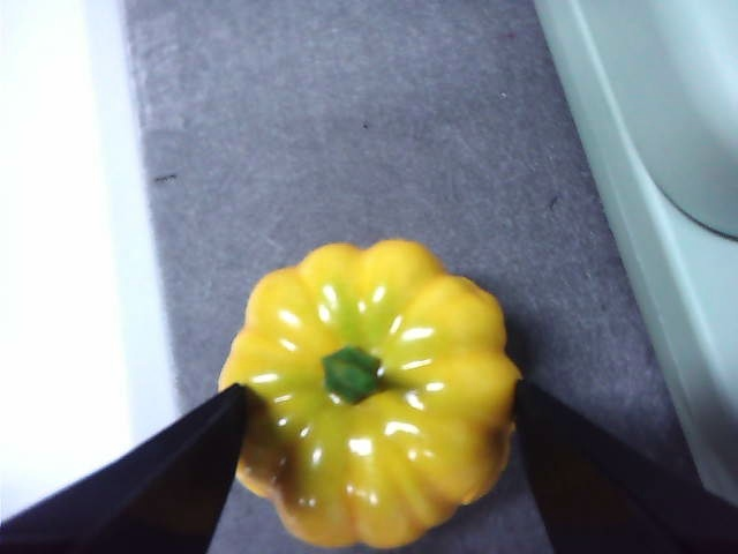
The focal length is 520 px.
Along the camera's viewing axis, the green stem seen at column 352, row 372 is 11.1 cm out.
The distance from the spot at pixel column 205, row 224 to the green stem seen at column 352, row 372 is 10.2 cm.
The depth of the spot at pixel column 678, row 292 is 11.5 cm.
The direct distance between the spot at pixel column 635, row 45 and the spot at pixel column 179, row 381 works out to 16.1 cm.
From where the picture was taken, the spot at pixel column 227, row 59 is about 20.0 cm away.
